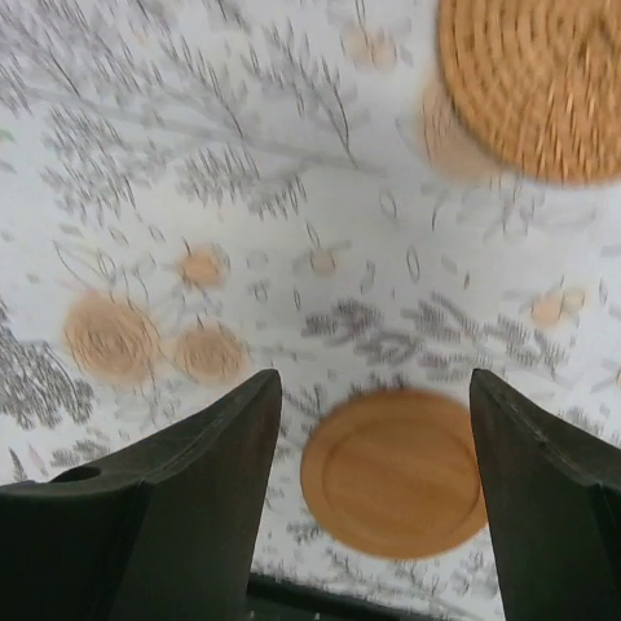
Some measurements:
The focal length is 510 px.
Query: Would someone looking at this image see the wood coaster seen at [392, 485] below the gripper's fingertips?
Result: Yes.
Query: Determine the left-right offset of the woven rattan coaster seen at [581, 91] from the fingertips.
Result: From here, 67 millimeters to the right.
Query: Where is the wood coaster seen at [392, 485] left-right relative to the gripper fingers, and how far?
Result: 7 millimeters to the right, approximately.
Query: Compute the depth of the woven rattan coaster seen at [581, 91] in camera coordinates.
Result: Approximately 166 millimeters.
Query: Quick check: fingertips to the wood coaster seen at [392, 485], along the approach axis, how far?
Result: Still 7 millimeters.
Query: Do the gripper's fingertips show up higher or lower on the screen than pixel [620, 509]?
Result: The gripper's fingertips are higher in the camera image.
